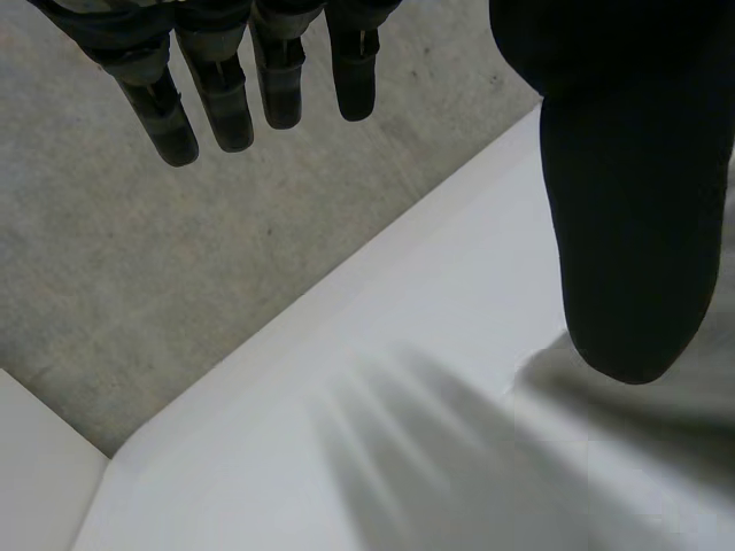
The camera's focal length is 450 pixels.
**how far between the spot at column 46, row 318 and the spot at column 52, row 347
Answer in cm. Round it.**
4

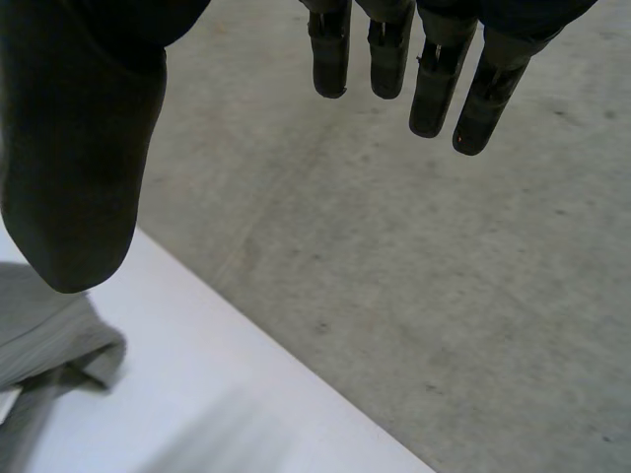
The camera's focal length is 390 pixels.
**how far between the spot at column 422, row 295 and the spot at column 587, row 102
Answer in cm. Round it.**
37

